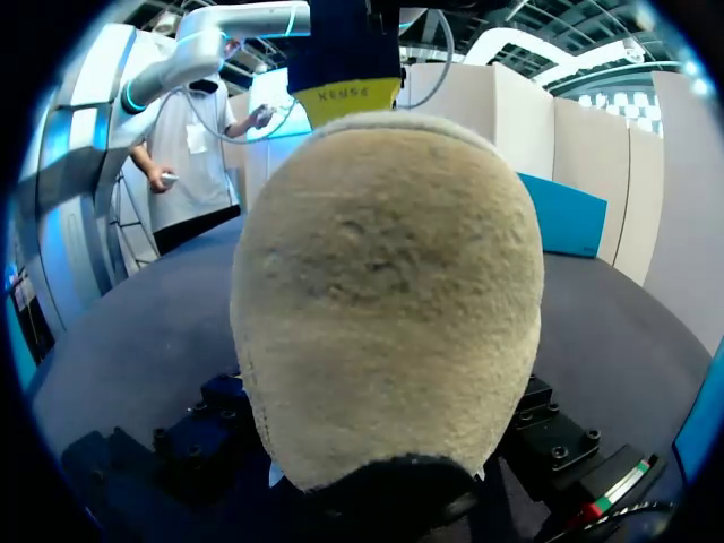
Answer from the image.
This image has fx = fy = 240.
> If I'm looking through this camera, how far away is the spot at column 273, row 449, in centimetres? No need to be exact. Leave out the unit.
5
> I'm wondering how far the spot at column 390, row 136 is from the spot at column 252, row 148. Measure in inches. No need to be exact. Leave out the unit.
89
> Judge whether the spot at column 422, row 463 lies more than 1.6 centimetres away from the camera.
Yep
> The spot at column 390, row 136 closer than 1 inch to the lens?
Nope
